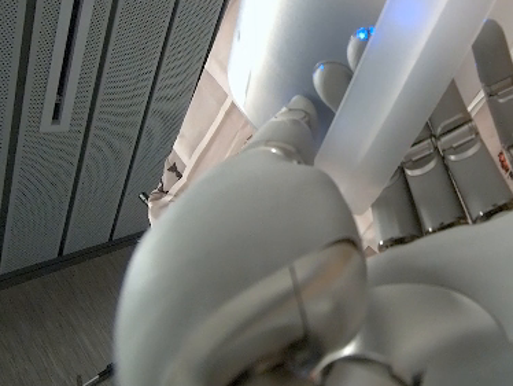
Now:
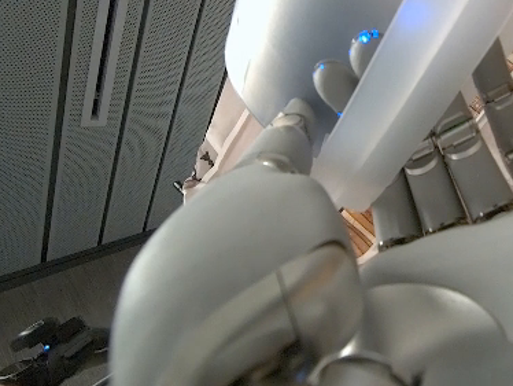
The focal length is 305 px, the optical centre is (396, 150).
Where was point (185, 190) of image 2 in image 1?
[151, 202]
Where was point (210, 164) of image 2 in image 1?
[178, 175]
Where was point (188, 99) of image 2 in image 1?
[159, 105]
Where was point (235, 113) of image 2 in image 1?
[203, 125]
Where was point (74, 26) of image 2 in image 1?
[33, 27]
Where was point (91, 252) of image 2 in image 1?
[50, 263]
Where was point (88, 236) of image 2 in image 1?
[47, 247]
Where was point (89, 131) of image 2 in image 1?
[50, 136]
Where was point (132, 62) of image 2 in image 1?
[98, 65]
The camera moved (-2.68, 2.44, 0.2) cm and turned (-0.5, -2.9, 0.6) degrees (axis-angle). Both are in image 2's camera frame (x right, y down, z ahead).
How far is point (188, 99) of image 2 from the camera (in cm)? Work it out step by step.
Match in image 1: (159, 105)
Lens distortion: small
With the camera's turn undone = (159, 105) rotated by (0.5, 2.9, -0.6) degrees = (182, 106)
Shift in y = 106 - 99 = 7 px, too small to triangulate
Depth by eye ≈ 143.3 cm
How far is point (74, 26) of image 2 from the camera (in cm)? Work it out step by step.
Match in image 1: (33, 27)
Lens distortion: small, but non-square pixels can throw off triangulation
Depth by eye ≈ 100.8 cm
